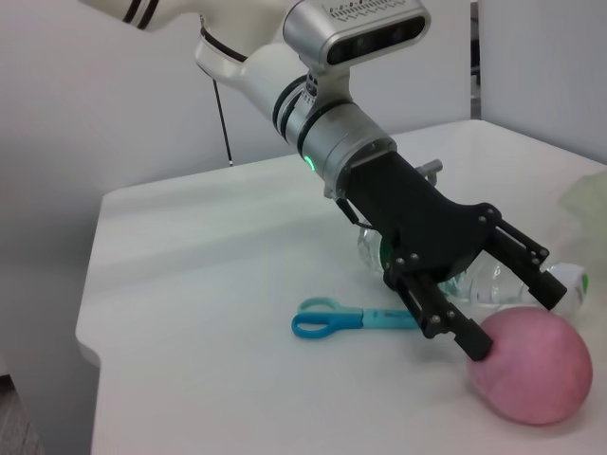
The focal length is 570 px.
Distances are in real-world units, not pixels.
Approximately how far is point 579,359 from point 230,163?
671mm

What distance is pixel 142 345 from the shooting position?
1.487 ft

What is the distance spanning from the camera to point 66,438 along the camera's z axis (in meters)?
0.967

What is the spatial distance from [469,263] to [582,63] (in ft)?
1.460

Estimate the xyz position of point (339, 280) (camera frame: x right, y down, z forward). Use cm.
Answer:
(2.6, 4.6, 51.0)

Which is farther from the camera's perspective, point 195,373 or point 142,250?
point 142,250

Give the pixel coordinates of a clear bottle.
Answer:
[474,279]

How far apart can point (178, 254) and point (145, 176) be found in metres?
0.299

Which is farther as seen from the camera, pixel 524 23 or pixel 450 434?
pixel 524 23

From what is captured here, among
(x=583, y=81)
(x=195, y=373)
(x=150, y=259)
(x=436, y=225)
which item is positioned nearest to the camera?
(x=436, y=225)

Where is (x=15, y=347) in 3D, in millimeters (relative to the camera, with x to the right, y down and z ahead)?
(-448, 181, 883)

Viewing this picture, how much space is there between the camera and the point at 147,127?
83.9cm

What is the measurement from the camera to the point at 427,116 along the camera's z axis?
0.931 m

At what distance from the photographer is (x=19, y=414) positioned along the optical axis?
1510mm

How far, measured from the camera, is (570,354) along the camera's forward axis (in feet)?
1.012

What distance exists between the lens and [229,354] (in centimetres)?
42.6

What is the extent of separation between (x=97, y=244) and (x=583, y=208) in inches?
19.79

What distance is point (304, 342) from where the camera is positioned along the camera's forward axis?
0.428 m
